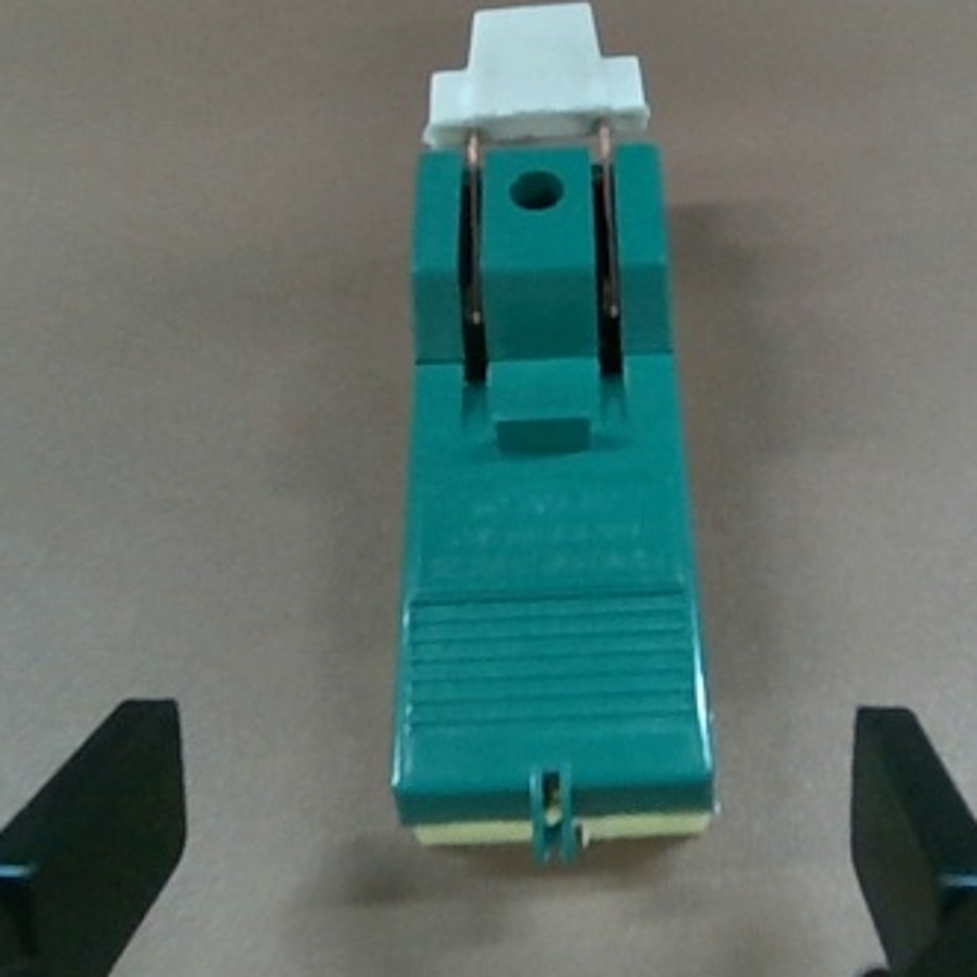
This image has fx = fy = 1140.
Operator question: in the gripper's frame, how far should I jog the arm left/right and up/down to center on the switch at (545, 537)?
4 mm to the right, then 33 mm up
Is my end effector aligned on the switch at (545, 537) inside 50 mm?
Yep
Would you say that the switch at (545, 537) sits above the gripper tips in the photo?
Yep
